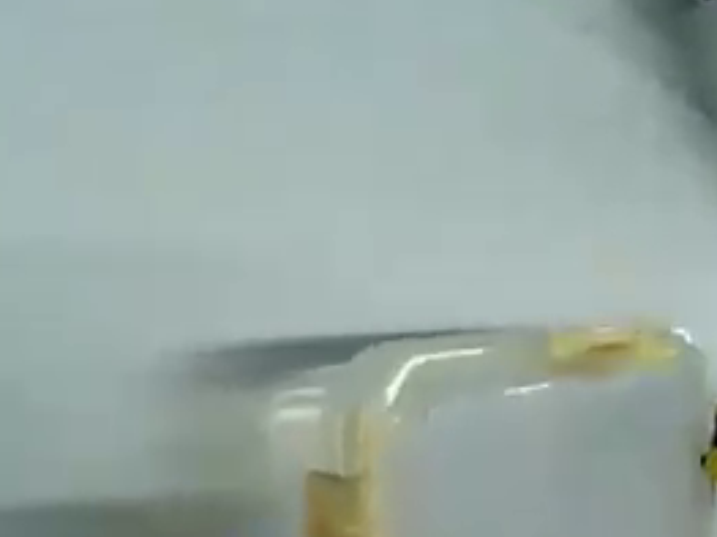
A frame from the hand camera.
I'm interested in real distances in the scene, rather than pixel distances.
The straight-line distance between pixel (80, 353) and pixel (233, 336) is 4.8 centimeters.
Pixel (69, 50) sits 15.4 centimeters from the camera.
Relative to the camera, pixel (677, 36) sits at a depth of 45.3 centimeters.
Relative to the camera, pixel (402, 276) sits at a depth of 21.4 centimeters.
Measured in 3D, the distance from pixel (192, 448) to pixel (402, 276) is 9.9 centimeters.
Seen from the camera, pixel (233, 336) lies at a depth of 17.3 centimeters.
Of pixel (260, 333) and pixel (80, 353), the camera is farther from pixel (260, 333).
